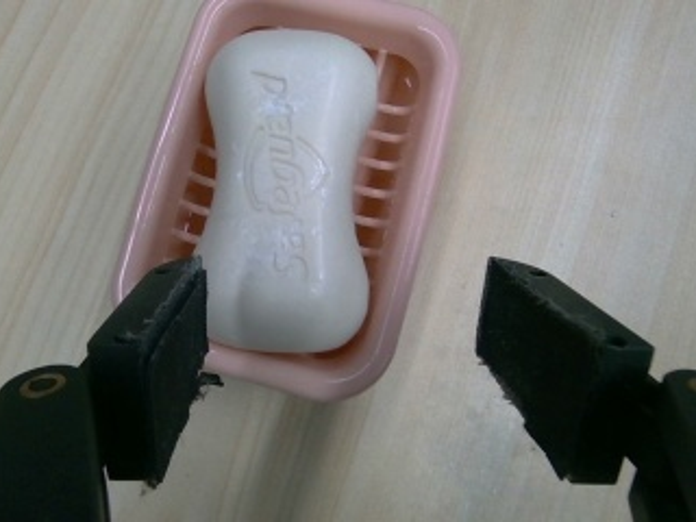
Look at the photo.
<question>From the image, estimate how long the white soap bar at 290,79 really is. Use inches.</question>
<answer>3 inches or so.</answer>
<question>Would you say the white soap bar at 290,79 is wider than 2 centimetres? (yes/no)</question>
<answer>yes</answer>
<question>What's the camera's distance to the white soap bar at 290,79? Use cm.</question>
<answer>13 centimetres or so.</answer>
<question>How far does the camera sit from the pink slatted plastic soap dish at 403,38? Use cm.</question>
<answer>The camera is 15 centimetres from the pink slatted plastic soap dish at 403,38.</answer>
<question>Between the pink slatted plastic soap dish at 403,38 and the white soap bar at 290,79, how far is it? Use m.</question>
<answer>They're about 0.05 metres apart.</answer>
